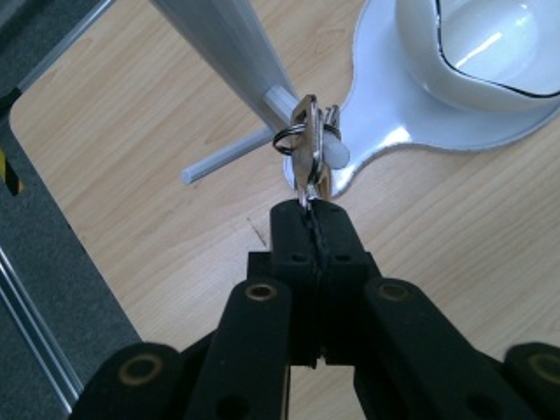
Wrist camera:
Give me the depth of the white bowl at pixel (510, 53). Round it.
11 in or so.
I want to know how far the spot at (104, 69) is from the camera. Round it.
Close to 15 in.
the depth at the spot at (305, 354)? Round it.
3 in from the camera.
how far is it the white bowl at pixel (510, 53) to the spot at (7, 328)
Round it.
approx 56 in
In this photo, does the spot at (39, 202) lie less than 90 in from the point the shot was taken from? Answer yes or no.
Yes
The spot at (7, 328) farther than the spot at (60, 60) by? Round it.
30 in.
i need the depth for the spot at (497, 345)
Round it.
Depth: 11 in.
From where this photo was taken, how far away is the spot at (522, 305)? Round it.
11 in from the camera.
